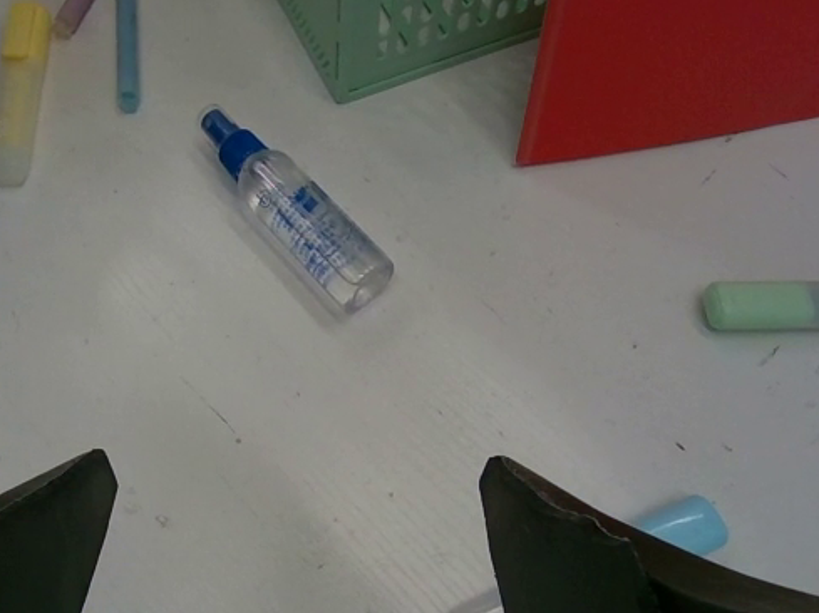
In the depth comparison of the small spray bottle and the light blue marker located at (677, 523), the closer one is the light blue marker.
The camera sees the green marker located at (776, 307) at a depth of 303 mm.
The span of the small spray bottle from edge to edge is 37 mm.
